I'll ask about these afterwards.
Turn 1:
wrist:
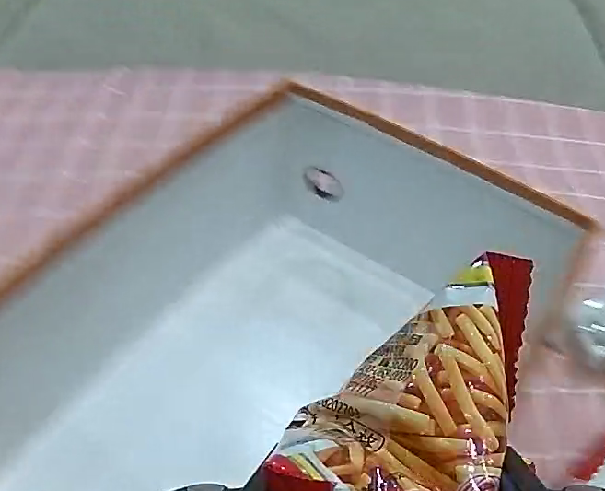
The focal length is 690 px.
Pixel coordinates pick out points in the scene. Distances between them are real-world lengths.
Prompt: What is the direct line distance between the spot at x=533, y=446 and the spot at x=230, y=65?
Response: 458 mm

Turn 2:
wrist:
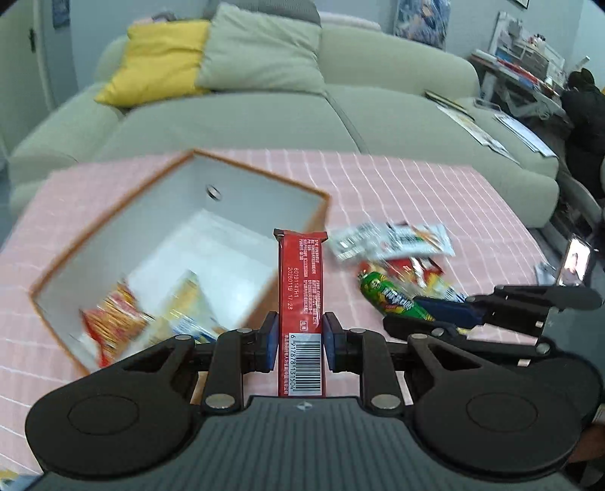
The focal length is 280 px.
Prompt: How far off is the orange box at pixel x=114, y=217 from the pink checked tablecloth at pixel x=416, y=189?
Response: 537 mm

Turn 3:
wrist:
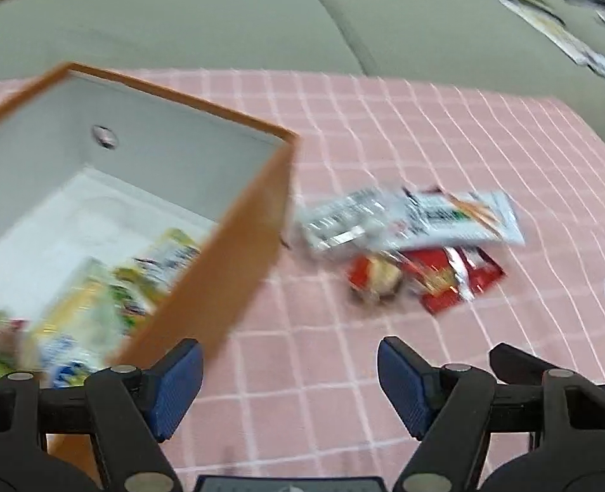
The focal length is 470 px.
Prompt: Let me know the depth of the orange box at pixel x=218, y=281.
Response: 250 mm

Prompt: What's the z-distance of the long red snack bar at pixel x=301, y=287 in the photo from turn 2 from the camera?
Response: 154 mm

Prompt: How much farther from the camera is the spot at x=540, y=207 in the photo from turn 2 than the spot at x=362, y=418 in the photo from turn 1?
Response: 730 mm

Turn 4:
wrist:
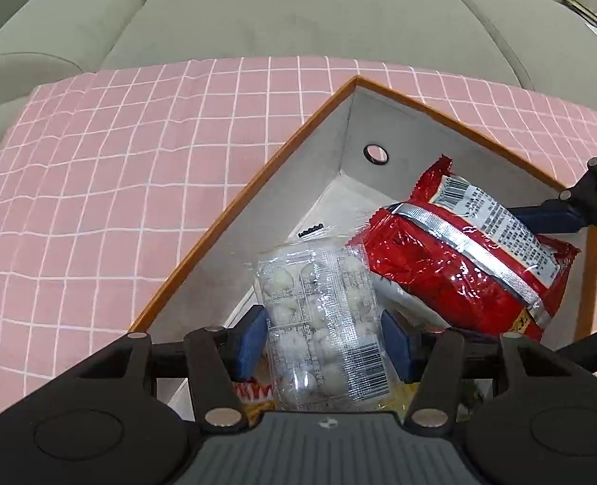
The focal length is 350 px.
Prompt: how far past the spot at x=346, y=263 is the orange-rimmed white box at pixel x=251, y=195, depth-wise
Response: 34 mm

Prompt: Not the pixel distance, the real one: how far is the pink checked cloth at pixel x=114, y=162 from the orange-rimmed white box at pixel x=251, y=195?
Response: 227 mm

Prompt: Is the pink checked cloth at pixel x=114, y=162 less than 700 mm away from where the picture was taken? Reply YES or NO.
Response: YES

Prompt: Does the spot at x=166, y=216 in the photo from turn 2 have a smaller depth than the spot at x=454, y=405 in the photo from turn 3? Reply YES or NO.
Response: NO

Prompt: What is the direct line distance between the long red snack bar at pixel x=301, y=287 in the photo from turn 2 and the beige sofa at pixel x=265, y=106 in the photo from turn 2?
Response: 732 mm

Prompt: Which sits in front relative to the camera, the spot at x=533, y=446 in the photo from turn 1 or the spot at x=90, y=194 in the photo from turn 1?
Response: the spot at x=533, y=446 in the photo from turn 1

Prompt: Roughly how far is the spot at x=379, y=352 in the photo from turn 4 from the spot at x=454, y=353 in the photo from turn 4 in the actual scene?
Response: 57 mm

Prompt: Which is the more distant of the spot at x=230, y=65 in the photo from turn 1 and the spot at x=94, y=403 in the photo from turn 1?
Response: the spot at x=230, y=65 in the photo from turn 1

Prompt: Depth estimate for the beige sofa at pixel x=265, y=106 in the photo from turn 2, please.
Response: 727 mm

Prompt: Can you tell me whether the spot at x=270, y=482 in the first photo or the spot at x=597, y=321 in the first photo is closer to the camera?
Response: the spot at x=270, y=482 in the first photo

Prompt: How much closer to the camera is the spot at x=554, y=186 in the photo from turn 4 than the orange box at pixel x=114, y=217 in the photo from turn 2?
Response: 72 mm

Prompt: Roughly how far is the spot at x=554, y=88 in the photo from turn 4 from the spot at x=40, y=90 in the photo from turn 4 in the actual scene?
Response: 849 mm

